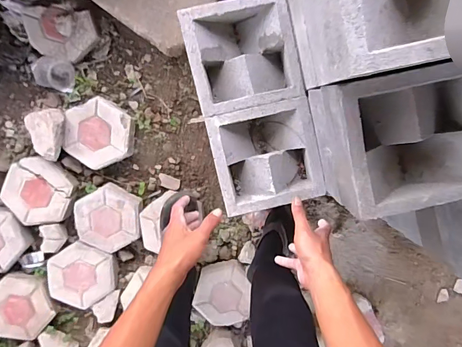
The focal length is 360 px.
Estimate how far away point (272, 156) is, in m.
0.679
